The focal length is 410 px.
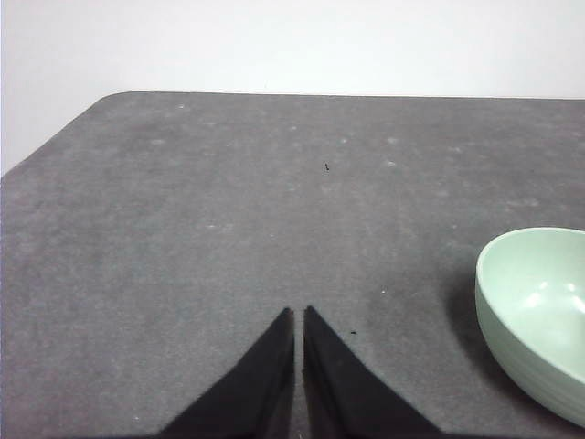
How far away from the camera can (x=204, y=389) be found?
0.762 feet

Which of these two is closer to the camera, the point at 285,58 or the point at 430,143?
the point at 430,143

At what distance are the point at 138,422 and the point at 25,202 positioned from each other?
0.909 ft

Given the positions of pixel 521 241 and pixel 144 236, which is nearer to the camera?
pixel 521 241

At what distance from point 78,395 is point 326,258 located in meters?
0.189

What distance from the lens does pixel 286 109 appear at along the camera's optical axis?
2.116 feet

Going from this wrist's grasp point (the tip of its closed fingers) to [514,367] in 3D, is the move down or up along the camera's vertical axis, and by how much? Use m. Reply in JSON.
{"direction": "down", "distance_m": 0.046}

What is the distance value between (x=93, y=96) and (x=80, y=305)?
1.732 ft

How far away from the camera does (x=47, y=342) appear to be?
0.256 m

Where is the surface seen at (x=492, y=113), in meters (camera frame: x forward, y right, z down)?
(0.650, 0.300, -0.166)

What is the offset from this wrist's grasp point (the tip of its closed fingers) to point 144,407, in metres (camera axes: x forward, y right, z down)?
(0.099, -0.083, 0.070)

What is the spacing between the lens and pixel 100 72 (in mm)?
677

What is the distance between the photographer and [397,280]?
1.032 feet

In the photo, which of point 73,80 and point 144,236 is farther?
point 73,80

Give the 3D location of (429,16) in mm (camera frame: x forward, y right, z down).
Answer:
(647, 201, -315)

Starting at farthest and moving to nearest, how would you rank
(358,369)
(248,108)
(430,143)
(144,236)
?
(248,108)
(430,143)
(144,236)
(358,369)

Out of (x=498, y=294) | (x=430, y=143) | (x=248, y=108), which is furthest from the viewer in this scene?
(x=248, y=108)

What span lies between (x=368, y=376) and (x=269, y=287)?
224 mm

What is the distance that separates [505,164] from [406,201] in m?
0.168

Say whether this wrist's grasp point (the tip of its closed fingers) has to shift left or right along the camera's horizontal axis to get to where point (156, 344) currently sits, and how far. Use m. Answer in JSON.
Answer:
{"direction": "left", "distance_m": 0.089}

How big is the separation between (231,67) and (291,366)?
0.650 meters

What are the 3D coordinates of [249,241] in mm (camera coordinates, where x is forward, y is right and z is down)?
(350, -43, 18)

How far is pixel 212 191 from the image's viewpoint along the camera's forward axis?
42.1 centimetres

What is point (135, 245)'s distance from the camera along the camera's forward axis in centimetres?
34.2

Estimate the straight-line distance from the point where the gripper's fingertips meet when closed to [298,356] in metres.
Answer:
0.139

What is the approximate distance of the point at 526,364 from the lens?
0.669 ft

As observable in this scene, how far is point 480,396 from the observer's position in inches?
9.22
